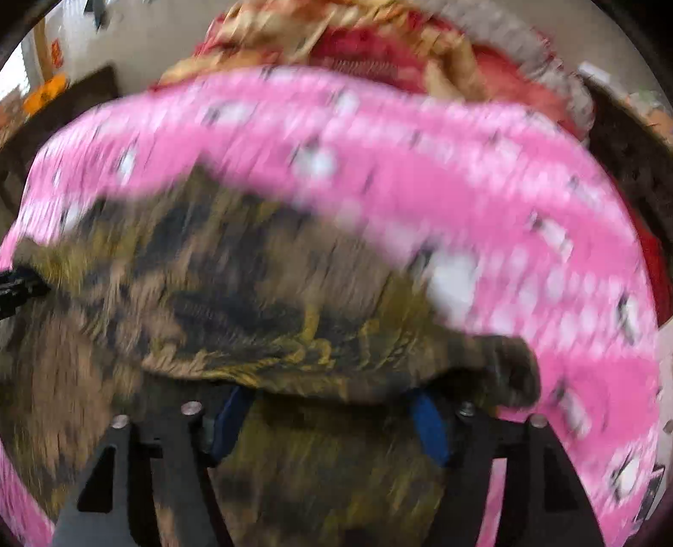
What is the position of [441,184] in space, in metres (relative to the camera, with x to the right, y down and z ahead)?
(0.072, -0.062, 0.162)

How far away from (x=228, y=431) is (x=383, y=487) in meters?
0.072

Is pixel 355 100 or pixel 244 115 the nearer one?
pixel 244 115

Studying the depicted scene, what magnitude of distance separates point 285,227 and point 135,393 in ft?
0.411

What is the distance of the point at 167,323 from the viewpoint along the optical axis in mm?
118

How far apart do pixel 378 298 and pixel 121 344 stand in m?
0.148

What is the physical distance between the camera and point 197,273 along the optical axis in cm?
13.1

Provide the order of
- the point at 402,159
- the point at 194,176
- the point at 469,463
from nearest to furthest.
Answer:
the point at 469,463 < the point at 194,176 < the point at 402,159

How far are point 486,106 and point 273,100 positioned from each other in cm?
29.2

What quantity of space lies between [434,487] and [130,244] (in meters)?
0.224

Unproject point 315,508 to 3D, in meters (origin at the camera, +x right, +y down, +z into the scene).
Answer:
(-0.008, 0.102, 0.079)

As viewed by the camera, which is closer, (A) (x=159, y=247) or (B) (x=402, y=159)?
(A) (x=159, y=247)

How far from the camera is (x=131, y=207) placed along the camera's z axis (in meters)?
0.144

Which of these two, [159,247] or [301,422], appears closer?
[301,422]

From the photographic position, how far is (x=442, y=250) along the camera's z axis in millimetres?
153

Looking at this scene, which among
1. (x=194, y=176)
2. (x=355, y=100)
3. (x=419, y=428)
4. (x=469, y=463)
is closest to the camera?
(x=469, y=463)

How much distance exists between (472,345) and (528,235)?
109mm

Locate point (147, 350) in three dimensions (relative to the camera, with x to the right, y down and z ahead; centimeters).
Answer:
(-10.2, 4.0, 10.9)

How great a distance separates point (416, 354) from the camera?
106 millimetres

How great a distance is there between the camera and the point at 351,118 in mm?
220

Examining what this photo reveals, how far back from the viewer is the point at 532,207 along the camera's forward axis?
17.1 centimetres

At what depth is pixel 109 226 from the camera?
0.458 feet

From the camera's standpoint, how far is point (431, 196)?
0.518 feet
